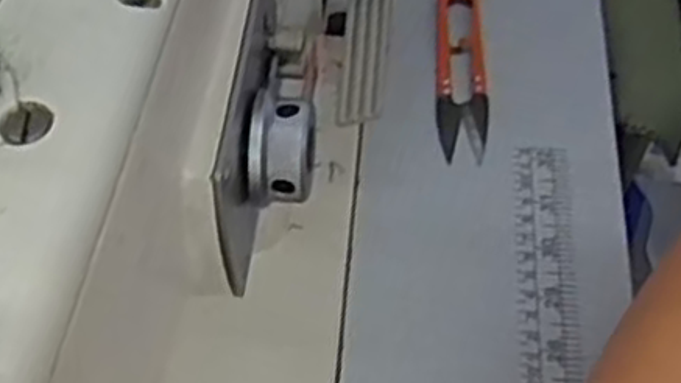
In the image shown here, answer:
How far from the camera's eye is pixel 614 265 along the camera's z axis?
0.469 meters

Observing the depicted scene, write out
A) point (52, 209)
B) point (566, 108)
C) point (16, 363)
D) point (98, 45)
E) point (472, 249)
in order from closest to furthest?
point (16, 363) < point (52, 209) < point (98, 45) < point (472, 249) < point (566, 108)

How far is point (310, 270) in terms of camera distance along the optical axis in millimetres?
466

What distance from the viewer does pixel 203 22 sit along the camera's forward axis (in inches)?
11.69

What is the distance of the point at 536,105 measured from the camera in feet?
1.724

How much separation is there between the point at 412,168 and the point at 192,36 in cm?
23.2

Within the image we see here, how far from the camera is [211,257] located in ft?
1.037

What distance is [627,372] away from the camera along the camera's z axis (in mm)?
323

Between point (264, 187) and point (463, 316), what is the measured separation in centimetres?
15.7

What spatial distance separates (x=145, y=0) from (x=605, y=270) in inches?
11.14

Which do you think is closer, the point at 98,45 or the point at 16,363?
the point at 16,363

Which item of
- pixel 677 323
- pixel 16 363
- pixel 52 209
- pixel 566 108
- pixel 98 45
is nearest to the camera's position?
pixel 16 363

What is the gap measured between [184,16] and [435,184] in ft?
0.802

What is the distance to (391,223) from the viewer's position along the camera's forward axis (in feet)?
1.587

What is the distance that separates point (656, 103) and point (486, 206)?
130 millimetres

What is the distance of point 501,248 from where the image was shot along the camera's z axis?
1.552 ft

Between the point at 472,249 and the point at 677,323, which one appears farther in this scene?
the point at 472,249

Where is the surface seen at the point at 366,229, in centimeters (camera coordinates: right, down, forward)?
(1.2, 1.7, 48.1)

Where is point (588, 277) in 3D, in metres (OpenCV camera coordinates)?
(0.110, 0.038, 0.465)

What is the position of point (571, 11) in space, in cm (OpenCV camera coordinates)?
(13.1, -10.2, 57.8)

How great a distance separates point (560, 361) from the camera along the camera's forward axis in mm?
440

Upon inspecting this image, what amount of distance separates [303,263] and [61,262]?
26.1cm
